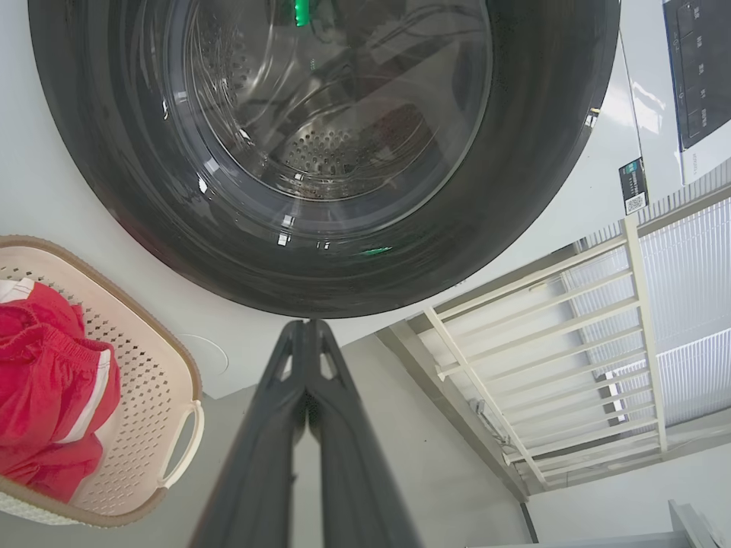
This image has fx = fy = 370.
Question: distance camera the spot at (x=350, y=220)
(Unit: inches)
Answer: Depth: 18.1 in.

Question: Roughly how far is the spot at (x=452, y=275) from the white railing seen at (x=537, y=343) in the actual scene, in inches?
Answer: Close to 66.8 in.

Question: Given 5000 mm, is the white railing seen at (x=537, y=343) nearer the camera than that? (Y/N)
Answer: Y.

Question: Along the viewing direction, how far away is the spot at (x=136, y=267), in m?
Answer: The depth is 0.453 m.

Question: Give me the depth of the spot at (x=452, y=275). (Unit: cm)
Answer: It's roughly 45.1 cm from the lens.

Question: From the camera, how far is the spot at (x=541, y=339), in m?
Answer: It's roughly 1.900 m from the lens.

